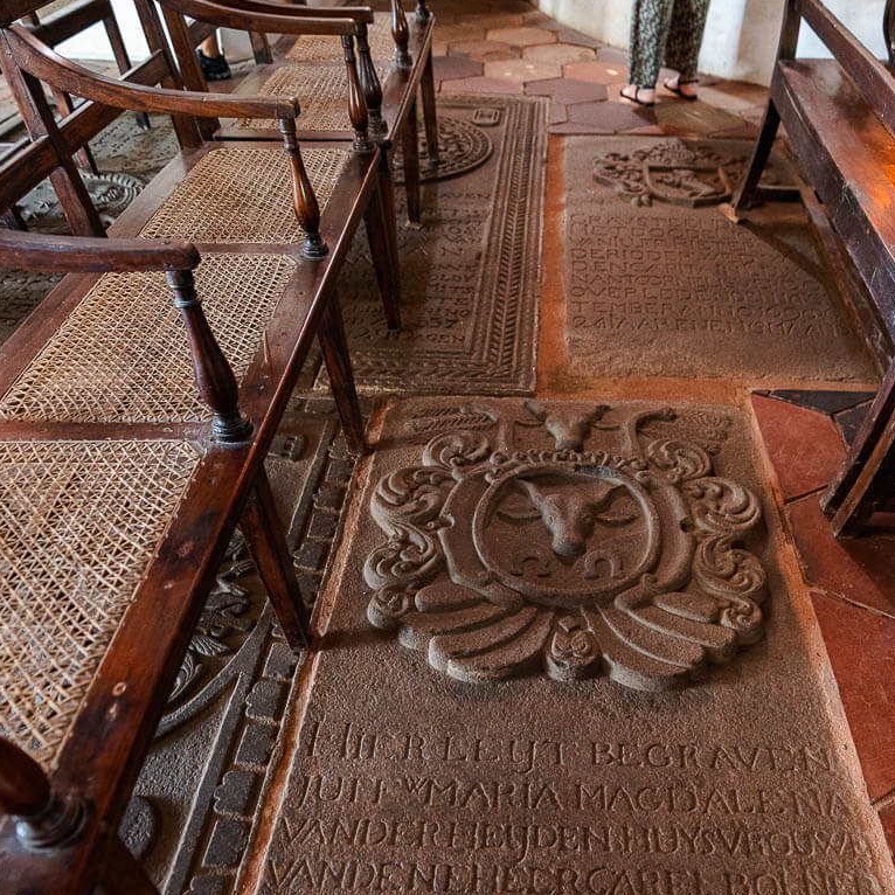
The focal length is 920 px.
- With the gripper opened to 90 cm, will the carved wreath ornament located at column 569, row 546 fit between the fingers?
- Yes
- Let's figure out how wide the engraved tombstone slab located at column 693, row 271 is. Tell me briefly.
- 82 cm
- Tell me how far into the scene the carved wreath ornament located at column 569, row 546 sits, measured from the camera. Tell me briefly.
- Roughly 136 cm from the viewpoint.
